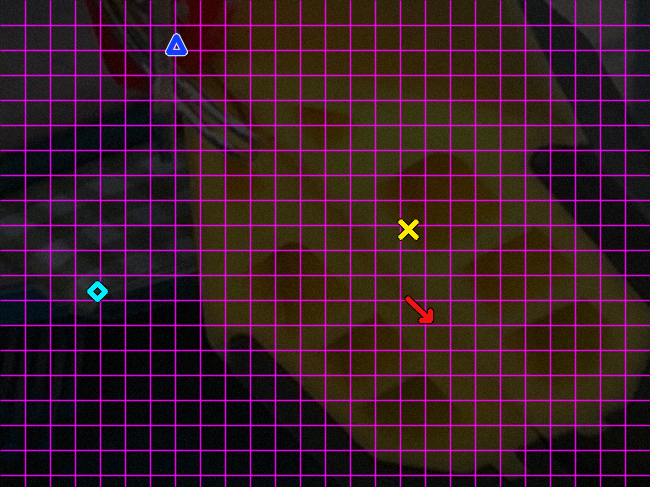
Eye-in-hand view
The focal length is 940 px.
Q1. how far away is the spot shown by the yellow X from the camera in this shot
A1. I'd estimate 0.107 m.

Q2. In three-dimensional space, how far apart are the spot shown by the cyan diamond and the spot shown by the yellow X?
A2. Best guess: 0.728 m.

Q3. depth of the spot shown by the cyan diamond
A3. Around 0.803 m.

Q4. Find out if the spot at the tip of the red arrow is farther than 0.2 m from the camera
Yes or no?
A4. No.

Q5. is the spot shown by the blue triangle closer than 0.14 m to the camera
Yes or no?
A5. Yes.

